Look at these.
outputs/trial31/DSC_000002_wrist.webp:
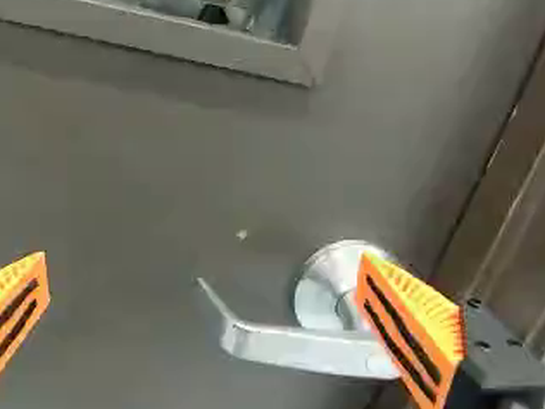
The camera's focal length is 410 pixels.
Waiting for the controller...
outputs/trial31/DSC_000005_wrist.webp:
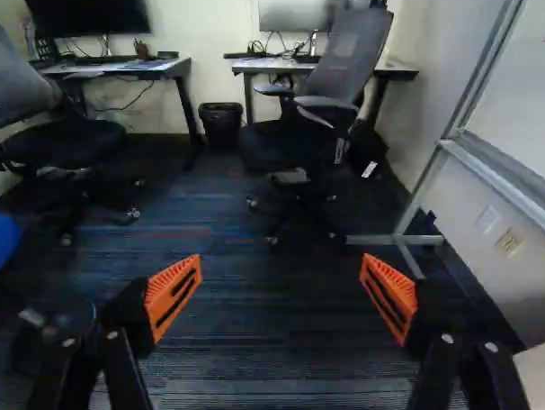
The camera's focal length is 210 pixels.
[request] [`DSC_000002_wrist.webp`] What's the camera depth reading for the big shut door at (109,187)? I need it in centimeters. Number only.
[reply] 26.0
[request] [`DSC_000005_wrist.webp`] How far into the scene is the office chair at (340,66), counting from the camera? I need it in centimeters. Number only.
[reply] 93.1
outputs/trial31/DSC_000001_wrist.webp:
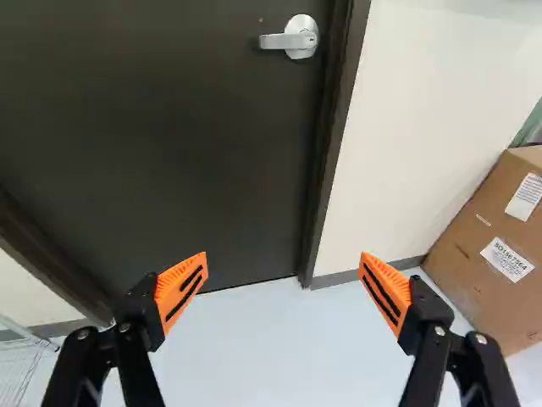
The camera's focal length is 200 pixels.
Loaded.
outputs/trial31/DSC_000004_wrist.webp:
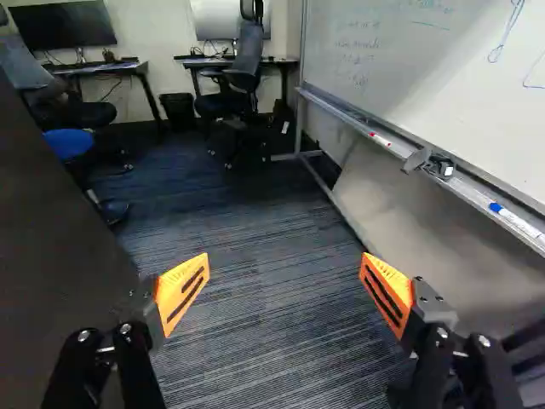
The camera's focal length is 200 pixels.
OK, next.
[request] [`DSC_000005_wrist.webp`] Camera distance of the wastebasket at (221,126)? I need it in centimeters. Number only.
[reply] 193.3
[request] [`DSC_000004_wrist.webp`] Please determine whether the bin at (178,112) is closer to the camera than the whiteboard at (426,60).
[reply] No
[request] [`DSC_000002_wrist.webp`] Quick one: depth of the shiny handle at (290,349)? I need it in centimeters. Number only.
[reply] 26.0
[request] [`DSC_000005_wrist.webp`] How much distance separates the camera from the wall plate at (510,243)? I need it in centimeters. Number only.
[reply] 81.3
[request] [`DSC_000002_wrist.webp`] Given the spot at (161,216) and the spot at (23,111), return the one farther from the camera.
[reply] spot at (161,216)
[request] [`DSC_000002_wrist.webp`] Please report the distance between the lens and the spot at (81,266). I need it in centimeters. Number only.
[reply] 27.4
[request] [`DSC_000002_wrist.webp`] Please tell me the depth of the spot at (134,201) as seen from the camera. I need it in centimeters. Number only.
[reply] 26.7
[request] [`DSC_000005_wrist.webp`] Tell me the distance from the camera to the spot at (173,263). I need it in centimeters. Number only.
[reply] 114.2
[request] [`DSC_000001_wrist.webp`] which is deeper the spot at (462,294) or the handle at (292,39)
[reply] spot at (462,294)
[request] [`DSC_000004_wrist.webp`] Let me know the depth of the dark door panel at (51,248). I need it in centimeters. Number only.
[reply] 56.5
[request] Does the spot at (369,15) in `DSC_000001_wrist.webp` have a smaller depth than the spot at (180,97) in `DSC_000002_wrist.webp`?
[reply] No
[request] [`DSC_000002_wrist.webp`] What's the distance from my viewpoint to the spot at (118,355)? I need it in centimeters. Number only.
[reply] 30.7
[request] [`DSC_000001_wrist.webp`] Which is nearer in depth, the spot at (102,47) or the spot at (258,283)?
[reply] spot at (102,47)
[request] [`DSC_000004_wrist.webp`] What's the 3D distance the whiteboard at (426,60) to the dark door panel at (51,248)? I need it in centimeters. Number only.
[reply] 126.8
